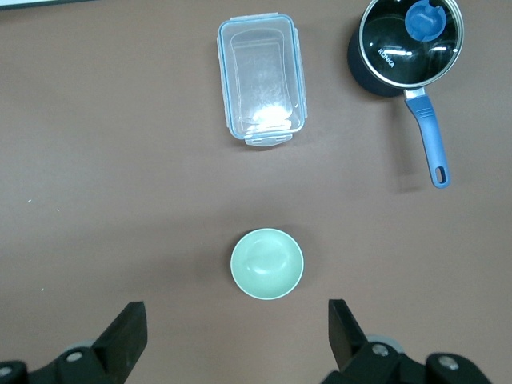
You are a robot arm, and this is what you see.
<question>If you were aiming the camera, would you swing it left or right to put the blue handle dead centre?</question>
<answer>right</answer>
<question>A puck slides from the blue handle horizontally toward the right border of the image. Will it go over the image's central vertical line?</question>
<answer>no</answer>
